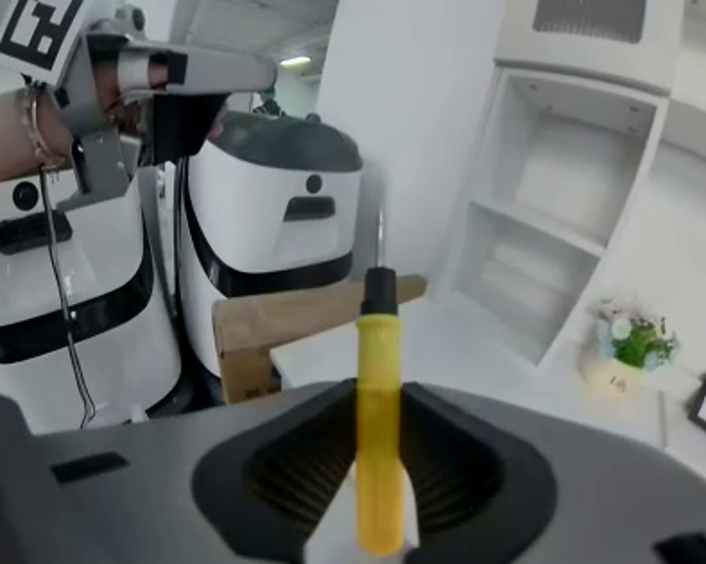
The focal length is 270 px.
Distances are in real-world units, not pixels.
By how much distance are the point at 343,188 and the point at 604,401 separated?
83.5cm

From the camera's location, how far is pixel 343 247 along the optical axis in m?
0.917

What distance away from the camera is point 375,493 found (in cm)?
10.3

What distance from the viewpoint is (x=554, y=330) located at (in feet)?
1.770

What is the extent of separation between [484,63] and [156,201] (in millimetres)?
1255

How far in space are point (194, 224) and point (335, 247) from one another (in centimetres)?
43.5

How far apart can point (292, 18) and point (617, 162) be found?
4.088 metres

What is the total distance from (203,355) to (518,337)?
3.110 ft

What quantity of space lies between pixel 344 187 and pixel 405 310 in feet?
1.442

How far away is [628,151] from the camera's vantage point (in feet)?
1.171

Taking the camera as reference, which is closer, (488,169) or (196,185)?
(488,169)

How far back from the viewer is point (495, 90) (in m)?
0.368

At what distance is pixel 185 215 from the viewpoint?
725 millimetres

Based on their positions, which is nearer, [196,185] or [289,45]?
[196,185]

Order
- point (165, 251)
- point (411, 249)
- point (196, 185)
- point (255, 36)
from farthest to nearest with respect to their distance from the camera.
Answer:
point (255, 36) → point (165, 251) → point (411, 249) → point (196, 185)

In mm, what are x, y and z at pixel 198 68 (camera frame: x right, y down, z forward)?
(-103, -131, 130)

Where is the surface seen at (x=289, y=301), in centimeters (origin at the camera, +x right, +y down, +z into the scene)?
(-15.0, 4.7, 63.5)

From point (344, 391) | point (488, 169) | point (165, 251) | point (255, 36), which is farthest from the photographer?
point (255, 36)

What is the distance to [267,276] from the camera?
0.766 m

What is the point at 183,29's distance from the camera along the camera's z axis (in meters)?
2.951

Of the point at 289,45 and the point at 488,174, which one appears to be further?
the point at 289,45

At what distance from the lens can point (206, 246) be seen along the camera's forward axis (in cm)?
69.6

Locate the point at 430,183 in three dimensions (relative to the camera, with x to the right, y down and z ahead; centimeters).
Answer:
(25.1, -31.9, 81.0)
